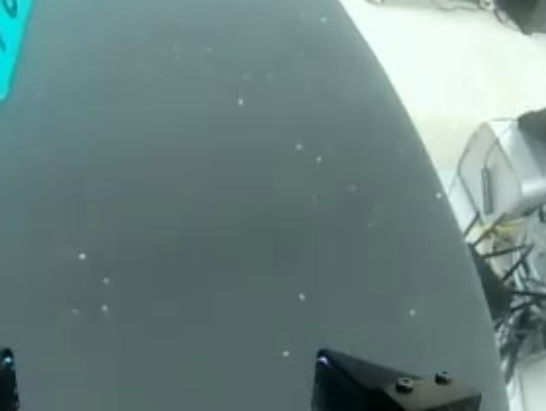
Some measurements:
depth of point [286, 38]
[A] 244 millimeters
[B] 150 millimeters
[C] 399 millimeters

[C] 399 millimeters

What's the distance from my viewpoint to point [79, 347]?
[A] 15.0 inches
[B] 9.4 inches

[B] 9.4 inches

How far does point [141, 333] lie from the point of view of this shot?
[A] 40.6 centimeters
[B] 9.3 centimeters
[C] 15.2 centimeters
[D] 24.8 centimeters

[D] 24.8 centimeters

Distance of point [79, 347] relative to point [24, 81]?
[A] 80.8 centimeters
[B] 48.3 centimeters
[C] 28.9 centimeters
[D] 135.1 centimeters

[C] 28.9 centimeters

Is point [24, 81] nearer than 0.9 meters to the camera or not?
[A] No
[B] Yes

[B] Yes

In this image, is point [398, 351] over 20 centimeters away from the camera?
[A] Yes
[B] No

[A] Yes

